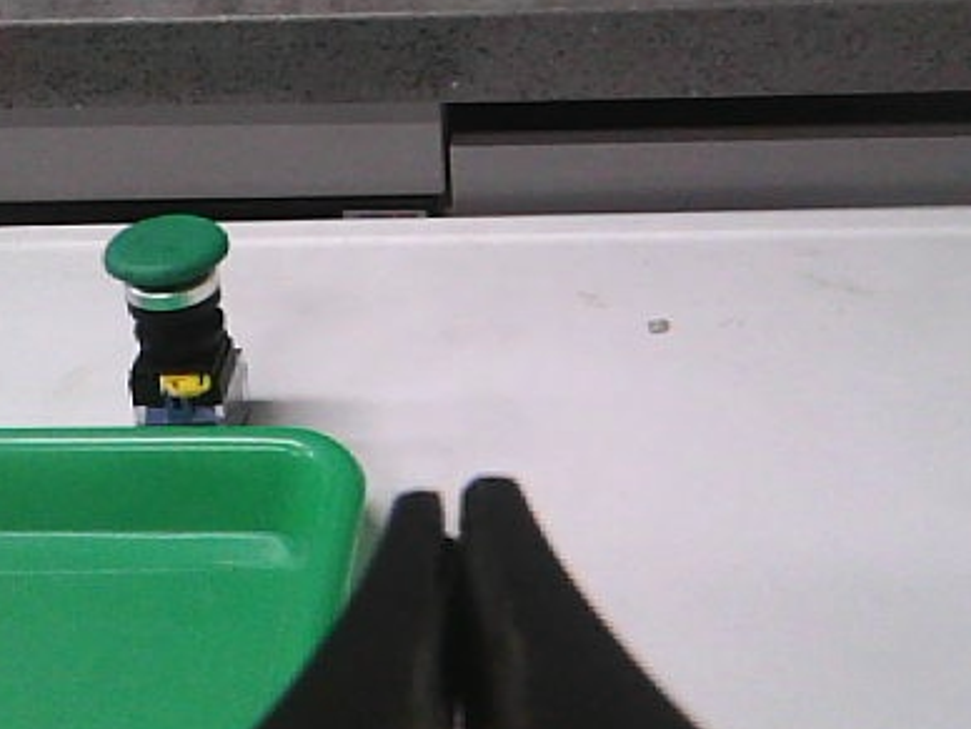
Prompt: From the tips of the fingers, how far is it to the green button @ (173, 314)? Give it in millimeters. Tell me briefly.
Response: 277 mm away.

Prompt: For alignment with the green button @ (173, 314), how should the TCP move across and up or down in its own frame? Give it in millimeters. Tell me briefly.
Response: Shift 88 mm left and 83 mm down.

